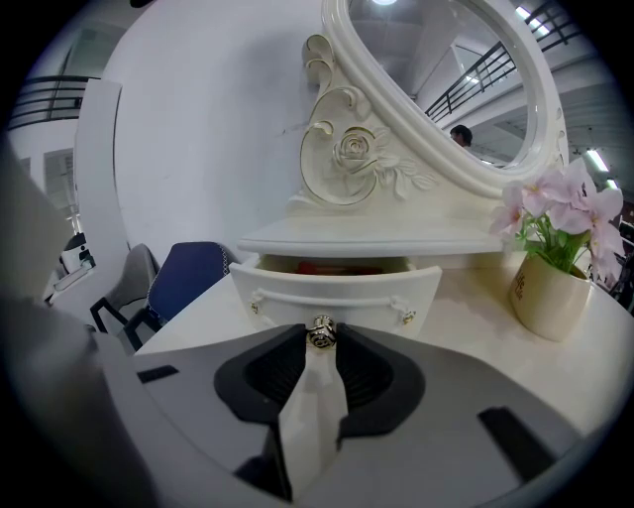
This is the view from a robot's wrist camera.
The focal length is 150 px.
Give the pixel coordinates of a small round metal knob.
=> (x=320, y=333)
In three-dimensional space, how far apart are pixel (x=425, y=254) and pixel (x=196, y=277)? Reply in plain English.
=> The distance from pixel (x=425, y=254) to pixel (x=196, y=277) is 18.5 in.
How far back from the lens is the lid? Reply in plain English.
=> I'd need a view that shows the lid, and this one doesn't.
